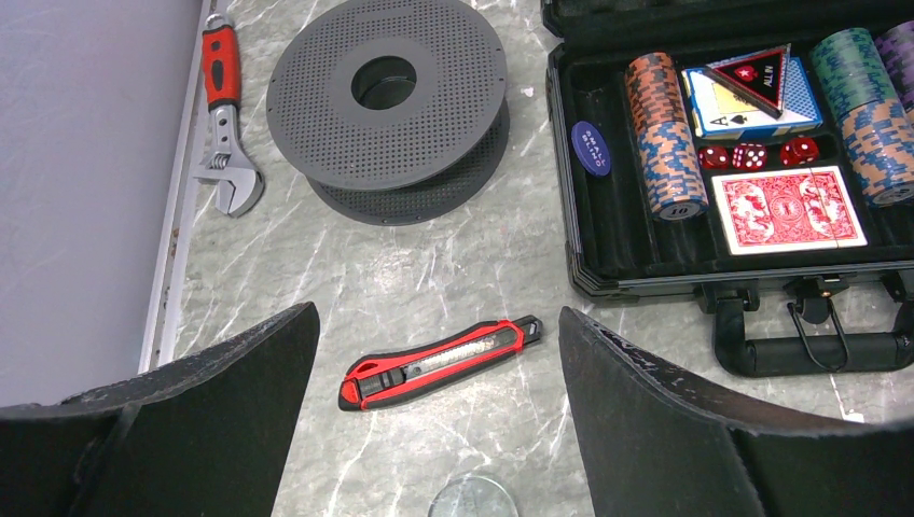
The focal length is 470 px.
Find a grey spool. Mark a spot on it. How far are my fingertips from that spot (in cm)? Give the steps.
Where the fingertips would meet: pixel (436, 316), depth: about 14.9 cm
Grey spool: pixel (385, 94), depth: about 41.1 cm
Ahead = object depth - fingertip depth = 41.1 - 14.9 = 26.2 cm
Right of the fingertips: about -5.6 cm
Down from the fingertips: about -16.6 cm
Total distance = sqrt(ahead^2 + right^2 + down^2) = sqrt(26.2^2 + (-5.6)^2 + (-16.6)^2) = 31.5 cm
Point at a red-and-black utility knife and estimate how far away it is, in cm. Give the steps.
Pixel: (391, 377)
Opposite edges: (339, 392), (540, 334)
Span in the image = sqrt((540 - 339)^2 + (392 - 334)^2) = 209 px
Real span: about 15.5 cm
Depth = focal length * real span / span in the image = 470 * 15.5 / 209 = 34.9 cm
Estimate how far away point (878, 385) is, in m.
0.315
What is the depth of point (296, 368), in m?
0.130
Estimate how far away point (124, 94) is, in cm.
44.8
